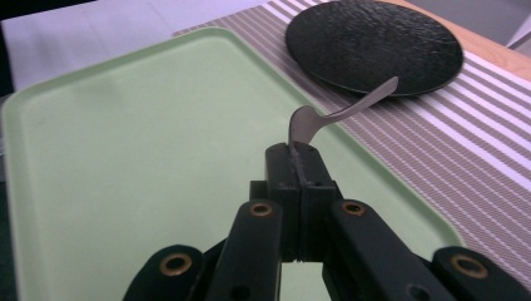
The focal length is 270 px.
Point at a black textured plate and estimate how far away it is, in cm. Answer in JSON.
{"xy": [360, 42], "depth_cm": 34.7}
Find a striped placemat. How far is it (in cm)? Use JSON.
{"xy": [448, 137], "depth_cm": 26.3}
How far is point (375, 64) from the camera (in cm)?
32.1
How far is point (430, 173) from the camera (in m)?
0.24
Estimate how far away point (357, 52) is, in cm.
33.6
